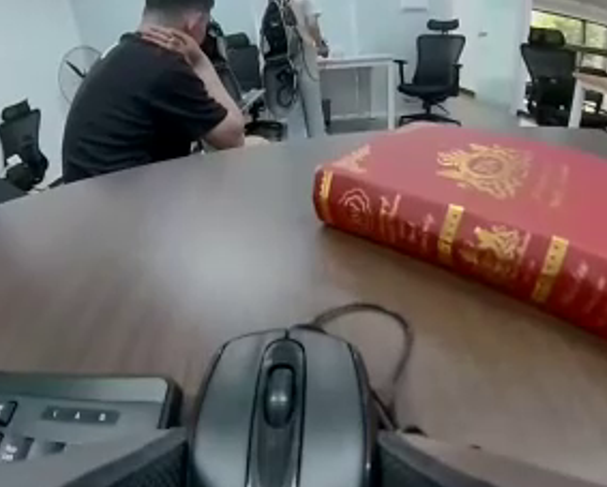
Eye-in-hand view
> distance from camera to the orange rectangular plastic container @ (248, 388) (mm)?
I don't see any orange rectangular plastic container in this image.
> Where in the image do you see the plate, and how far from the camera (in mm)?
I can't tell, because I don't see any plate.
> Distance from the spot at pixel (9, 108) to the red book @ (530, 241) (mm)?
~3876 mm
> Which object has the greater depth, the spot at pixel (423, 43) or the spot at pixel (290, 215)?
The farther one is the spot at pixel (423, 43).
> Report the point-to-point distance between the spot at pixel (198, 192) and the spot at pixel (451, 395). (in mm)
About 320 mm apart.
